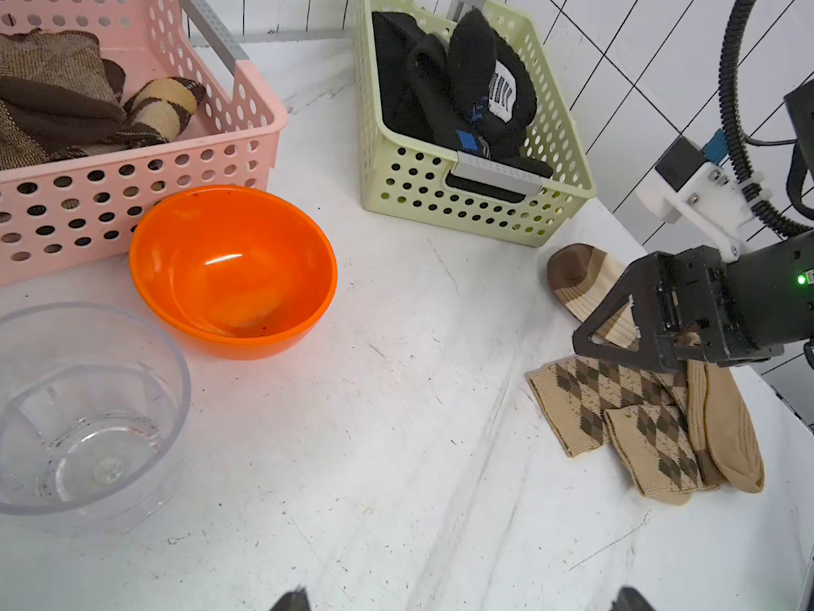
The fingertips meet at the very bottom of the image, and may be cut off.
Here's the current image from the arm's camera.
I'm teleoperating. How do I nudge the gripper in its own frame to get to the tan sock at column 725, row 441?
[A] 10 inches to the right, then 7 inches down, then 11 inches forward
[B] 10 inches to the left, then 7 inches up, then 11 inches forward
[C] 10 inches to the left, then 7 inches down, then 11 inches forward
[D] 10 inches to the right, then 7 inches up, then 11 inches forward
[A]

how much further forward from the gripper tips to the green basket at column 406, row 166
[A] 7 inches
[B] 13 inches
[B]

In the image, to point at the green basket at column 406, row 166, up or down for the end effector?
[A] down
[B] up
[B]

